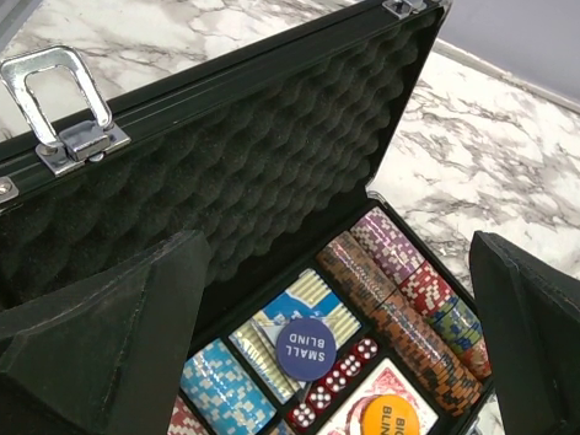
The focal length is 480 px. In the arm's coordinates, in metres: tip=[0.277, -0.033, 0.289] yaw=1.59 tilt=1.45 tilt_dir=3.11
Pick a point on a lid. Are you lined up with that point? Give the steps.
Lid: at (252, 149)
Spot straight below the gripper: (220, 378)
Error right in the image ≈ -0.016 m, ignoring height (the point only appears right of the landing spot because of the viewpoint)
Error up in the image ≈ 0.102 m
Image right, in the arm's axes = (cos(yaw), sin(yaw)) = (cos(1.59), sin(1.59)) = (-0.019, 1.000)
Image up, in the arm's axes = (-sin(yaw), cos(yaw)) = (-1.000, -0.019)
Move = error right * image right + error up * image up = -0.016 * (-0.019, 1.000) + 0.102 * (-1.000, -0.019) = (-0.102, -0.018) m
New position = tip + move = (0.277, -0.033) + (-0.102, -0.018) = (0.175, -0.051) m
Length of the move = sqrt((-0.102)^2 + (-0.018)^2) = 0.104 m
Lined up (within 0.02 m)? 0.104 >= 0.02, so no
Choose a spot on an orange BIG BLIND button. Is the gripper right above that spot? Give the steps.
Orange BIG BLIND button: at (388, 423)
Spot straight below the gripper: (220, 378)
Error right in the image ≈ 0.134 m
Error up in the image ≈ -0.022 m
Image right, in the arm's axes = (cos(yaw), sin(yaw)) = (cos(1.59), sin(1.59)) = (-0.019, 1.000)
Image up, in the arm's axes = (-sin(yaw), cos(yaw)) = (-1.000, -0.019)
Move = error right * image right + error up * image up = 0.134 * (-0.019, 1.000) + (-0.022) * (-1.000, -0.019) = (0.019, 0.134) m
New position = tip + move = (0.277, -0.033) + (0.019, 0.134) = (0.296, 0.101) m
Length of the move = sqrt(0.019^2 + 0.134^2) = 0.135 m
Lined up (within 0.02 m)? 0.135 >= 0.02, so no
